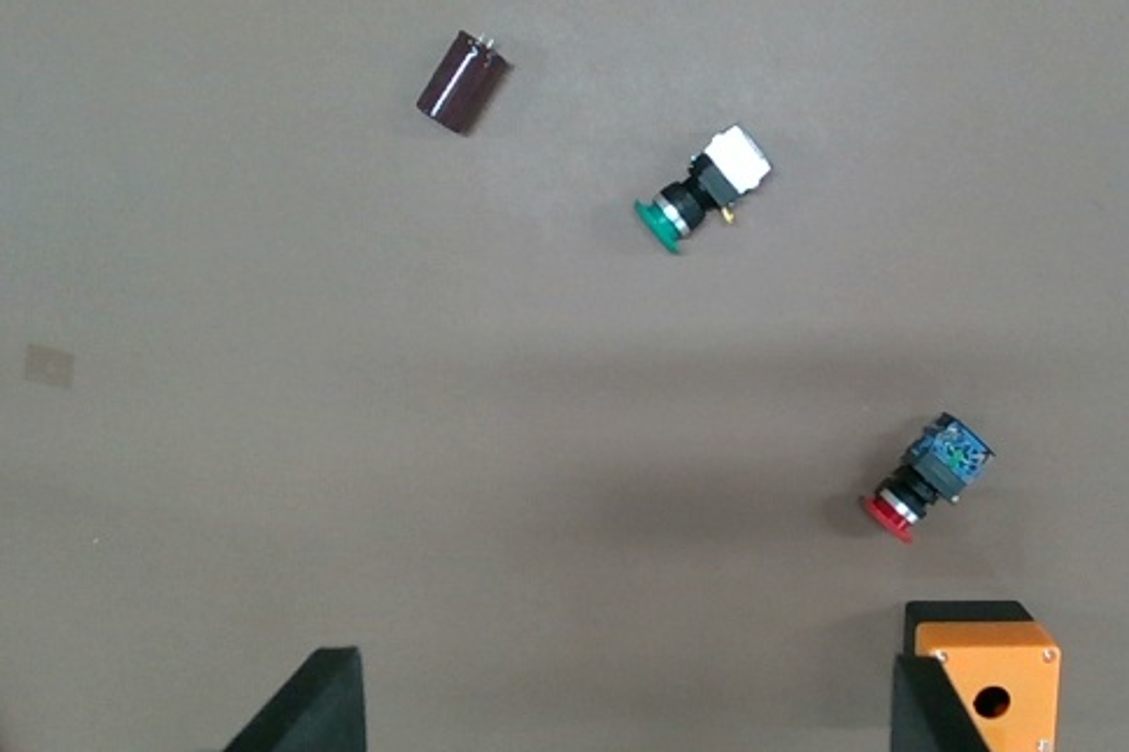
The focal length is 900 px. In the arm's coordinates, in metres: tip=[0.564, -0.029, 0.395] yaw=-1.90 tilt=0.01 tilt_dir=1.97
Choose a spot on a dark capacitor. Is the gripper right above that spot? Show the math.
Dark capacitor: at (452, 98)
Where the gripper would land: (677, 362)
Error right in the picture ~ -0.125 m
Error up in the picture ~ 0.157 m
Picture right, in the arm's axes = (cos(yaw), sin(yaw)) = (cos(-1.90), sin(-1.90)) = (-0.323, -0.946)
Picture up, in the arm's axes = (-sin(yaw), cos(yaw)) = (0.946, -0.323)
Move = error right * picture right + error up * picture up = -0.125 * (-0.323, -0.946) + 0.157 * (0.946, -0.323) = (0.189, 0.068) m
Goal = tip + move = (0.564, -0.029) + (0.189, 0.068) = (0.753, 0.039) m
Length of the move = sqrt(0.189**2 + 0.068**2) = 0.201 m
Lined up (within 0.02 m)? 0.201 >= 0.02, so no
